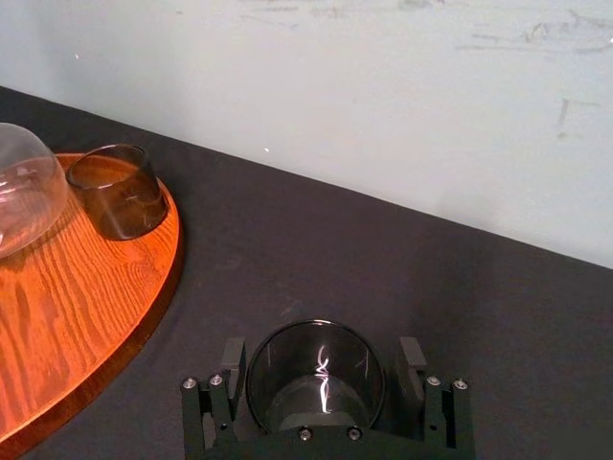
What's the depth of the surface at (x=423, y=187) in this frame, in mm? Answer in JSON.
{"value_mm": 346}
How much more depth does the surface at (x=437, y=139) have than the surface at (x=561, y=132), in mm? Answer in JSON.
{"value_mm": 48}
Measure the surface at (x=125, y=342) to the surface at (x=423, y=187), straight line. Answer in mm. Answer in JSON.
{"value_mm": 272}
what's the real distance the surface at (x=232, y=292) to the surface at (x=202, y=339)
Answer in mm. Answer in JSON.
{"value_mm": 43}
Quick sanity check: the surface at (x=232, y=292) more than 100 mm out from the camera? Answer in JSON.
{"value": true}
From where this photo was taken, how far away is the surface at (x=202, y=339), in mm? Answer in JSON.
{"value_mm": 258}
